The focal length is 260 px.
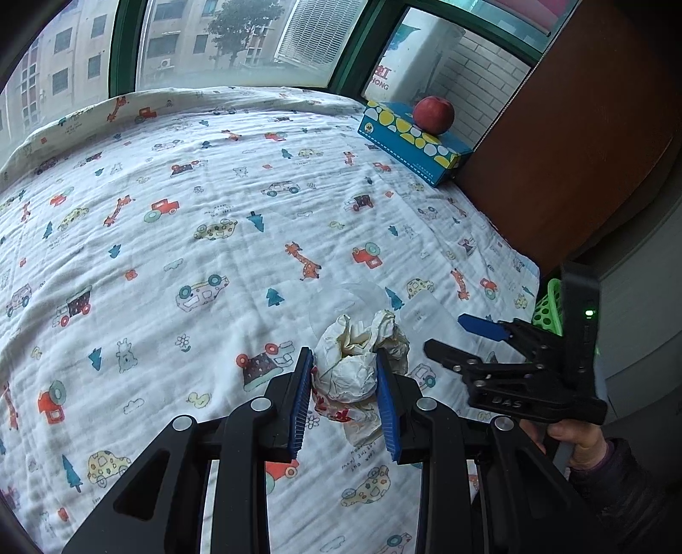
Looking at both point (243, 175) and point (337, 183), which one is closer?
point (243, 175)

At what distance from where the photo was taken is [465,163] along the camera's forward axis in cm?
47.0

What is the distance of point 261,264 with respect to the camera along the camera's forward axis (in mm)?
250

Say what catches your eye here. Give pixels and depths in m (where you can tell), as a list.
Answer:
- crumpled paper wad (356, 362): 0.108 m
- brown board (567, 141)

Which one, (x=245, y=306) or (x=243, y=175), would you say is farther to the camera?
(x=243, y=175)

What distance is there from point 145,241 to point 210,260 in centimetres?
8.1

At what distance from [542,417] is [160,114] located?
662mm

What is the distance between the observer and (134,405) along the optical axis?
5.51 inches

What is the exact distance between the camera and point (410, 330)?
26.9 cm

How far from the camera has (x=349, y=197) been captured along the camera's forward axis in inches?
14.07

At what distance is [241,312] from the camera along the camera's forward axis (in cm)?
21.5

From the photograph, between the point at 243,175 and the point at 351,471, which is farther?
the point at 243,175

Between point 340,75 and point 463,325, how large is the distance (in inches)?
29.94

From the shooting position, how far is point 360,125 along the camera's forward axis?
19.85 inches

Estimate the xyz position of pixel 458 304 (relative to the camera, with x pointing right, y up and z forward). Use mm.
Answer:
(152, -19, 315)

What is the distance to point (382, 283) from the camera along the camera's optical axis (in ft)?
0.954

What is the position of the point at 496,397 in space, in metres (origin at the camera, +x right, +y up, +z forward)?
(0.108, -0.074, 0.147)

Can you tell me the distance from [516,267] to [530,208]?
0.132 m
